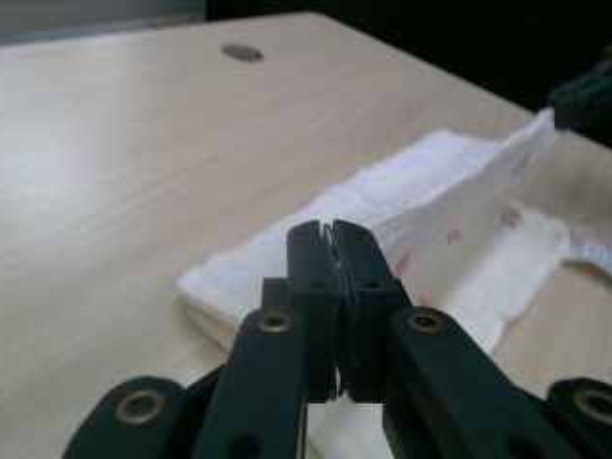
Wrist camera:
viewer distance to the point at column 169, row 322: 7.7 in
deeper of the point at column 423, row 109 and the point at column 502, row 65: the point at column 502, row 65
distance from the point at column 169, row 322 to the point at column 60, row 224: 3.5 in
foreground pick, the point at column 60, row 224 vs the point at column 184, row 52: the point at column 60, row 224
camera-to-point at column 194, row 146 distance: 12.1 in
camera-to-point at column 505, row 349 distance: 9.4 in
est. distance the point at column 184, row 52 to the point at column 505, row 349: 15.7 in
